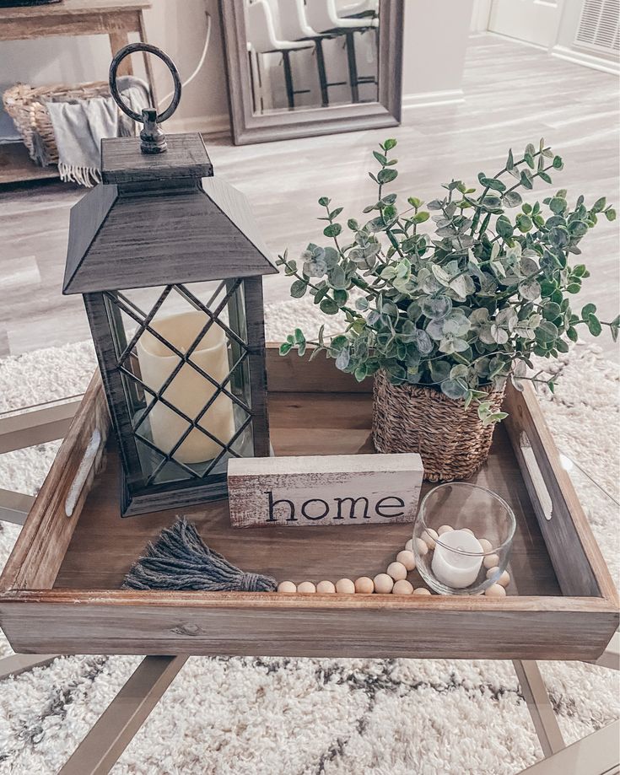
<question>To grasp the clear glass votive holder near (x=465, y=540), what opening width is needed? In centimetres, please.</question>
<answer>7.8 centimetres.</answer>
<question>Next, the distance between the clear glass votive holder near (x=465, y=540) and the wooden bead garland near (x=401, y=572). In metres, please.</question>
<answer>0.057 metres.</answer>
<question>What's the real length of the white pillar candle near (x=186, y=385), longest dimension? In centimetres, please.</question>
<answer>11.8 centimetres.</answer>
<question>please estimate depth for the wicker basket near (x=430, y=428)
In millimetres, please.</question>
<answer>840 millimetres.</answer>
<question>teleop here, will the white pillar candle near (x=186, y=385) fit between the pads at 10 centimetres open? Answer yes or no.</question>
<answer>Yes.</answer>
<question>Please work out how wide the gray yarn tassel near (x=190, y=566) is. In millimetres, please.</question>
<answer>49 millimetres.</answer>
